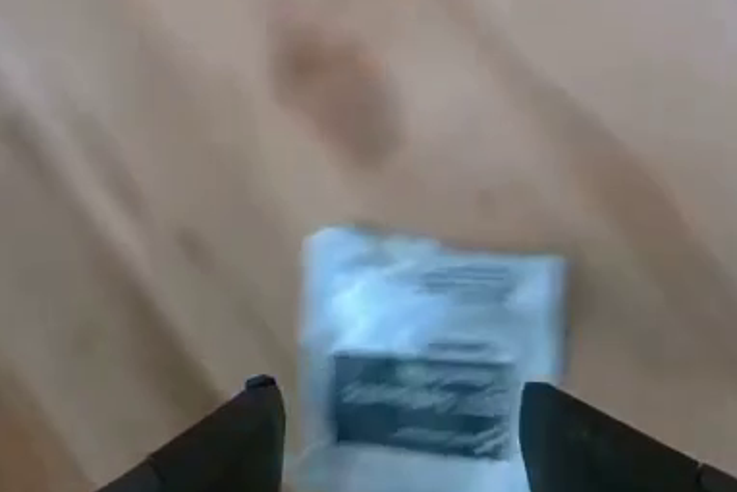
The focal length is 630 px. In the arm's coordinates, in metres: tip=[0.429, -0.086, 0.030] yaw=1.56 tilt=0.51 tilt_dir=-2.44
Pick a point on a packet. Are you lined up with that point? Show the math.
Packet: at (429, 332)
Going straight down, the gripper lands at: (436, 408)
Error right in the picture ≈ -0.001 m
Error up in the picture ≈ 0.015 m
Picture right, in the arm's axes = (cos(yaw), sin(yaw)) = (cos(1.56), sin(1.56)) = (0.011, 1.000)
Picture up, in the arm's axes = (-sin(yaw), cos(yaw)) = (-1.000, 0.011)
Move = error right × picture right + error up × picture up = -0.001 × (0.011, 1.000) + 0.015 × (-1.000, 0.011) = (-0.015, -0.001) m
Goal = tip + move = (0.429, -0.086) + (-0.015, -0.001) = (0.414, -0.087) m
Distance to move = √((-0.015)² + (-0.001)²) = 0.015 m
Lined up (within 0.02 m)? 0.015 < 0.02, so yes
